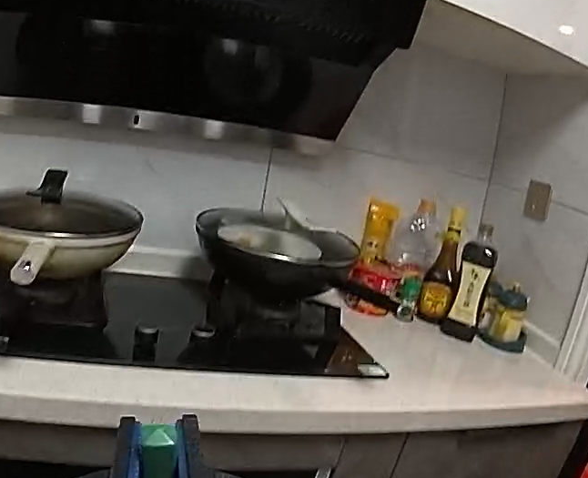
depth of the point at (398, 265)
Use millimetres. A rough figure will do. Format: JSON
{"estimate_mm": 1375}

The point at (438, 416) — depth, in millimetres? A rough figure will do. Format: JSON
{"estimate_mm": 897}

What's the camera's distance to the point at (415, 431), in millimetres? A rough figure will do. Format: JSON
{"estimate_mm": 907}

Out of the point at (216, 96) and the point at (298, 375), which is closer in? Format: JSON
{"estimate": "point at (298, 375)"}

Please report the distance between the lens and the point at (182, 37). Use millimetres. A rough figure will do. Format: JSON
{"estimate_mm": 1021}

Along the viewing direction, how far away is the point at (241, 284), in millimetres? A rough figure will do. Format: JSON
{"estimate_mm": 1035}

